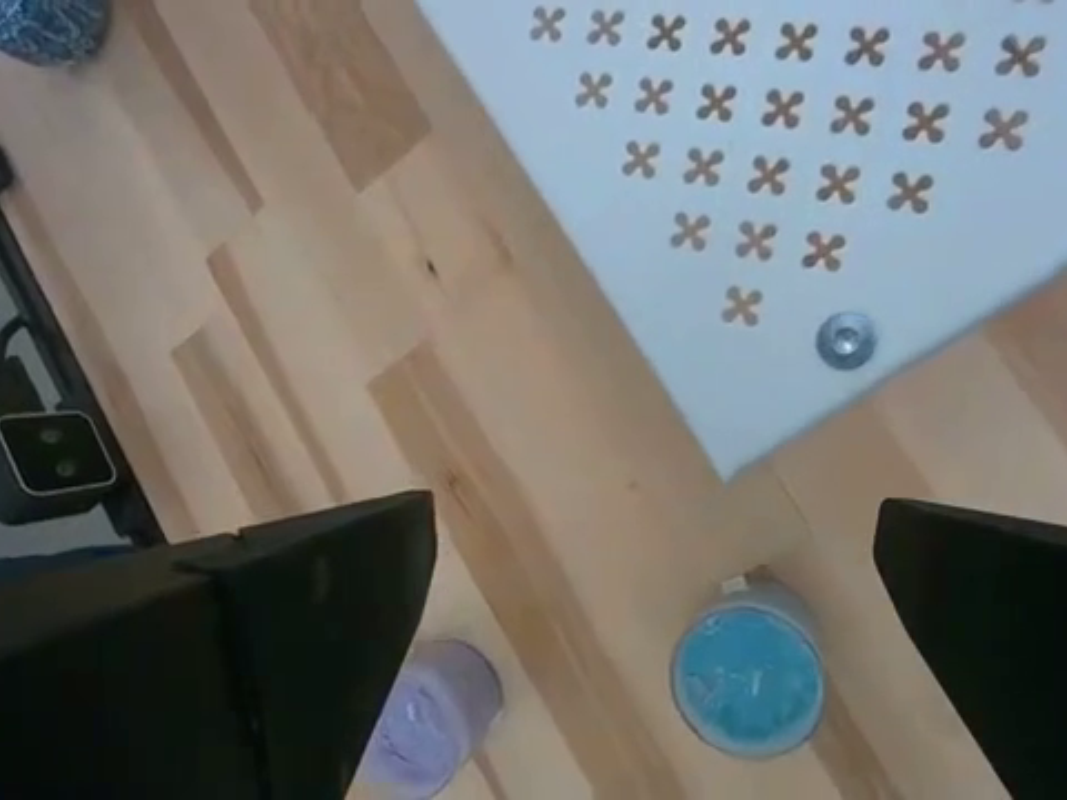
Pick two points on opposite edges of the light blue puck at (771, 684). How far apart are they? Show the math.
Actual span ≈ 5.2 cm
Edges: (692, 620), (820, 724)
Span in pixels = √((820 − 692)² + (724 − 620)²) = 165 px
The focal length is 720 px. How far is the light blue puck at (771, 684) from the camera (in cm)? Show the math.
Distance = focal length × actual span / span in pixels = 720 × 5.2 / 165 = 22.7 cm
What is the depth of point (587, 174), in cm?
13.0
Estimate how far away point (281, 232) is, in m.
0.341
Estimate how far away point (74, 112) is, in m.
0.380
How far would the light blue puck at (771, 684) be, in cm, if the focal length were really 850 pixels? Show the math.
Distance = focal length × actual span / span in pixels = 850 × 5.2 / 165 = 26.8 cm
